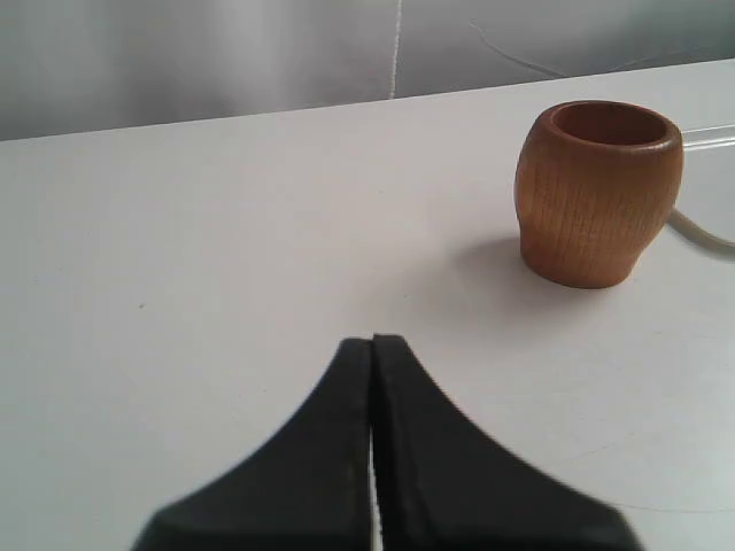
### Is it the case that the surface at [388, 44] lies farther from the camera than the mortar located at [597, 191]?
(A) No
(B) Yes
B

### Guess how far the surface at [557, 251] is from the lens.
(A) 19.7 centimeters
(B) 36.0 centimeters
B

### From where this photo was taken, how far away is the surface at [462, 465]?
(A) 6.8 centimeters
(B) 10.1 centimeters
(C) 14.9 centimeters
A

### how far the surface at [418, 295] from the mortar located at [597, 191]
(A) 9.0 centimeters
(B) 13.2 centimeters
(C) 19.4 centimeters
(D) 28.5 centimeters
B

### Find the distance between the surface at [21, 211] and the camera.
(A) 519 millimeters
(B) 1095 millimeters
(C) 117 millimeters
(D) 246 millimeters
A

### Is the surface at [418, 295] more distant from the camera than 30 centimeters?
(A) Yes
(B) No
A

